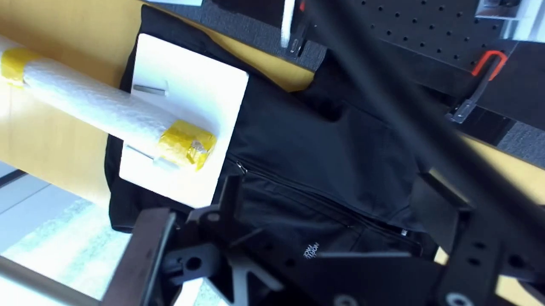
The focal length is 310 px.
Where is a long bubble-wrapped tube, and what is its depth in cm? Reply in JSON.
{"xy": [167, 138], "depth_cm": 50.6}
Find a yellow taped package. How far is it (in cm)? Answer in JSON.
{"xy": [186, 141], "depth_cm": 50.7}
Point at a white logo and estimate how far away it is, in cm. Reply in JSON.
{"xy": [311, 247], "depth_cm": 61.0}
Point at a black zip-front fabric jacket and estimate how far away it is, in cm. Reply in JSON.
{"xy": [324, 160], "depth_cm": 54.5}
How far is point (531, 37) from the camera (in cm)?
38.4
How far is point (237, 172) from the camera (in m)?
0.59
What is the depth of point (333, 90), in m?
0.50
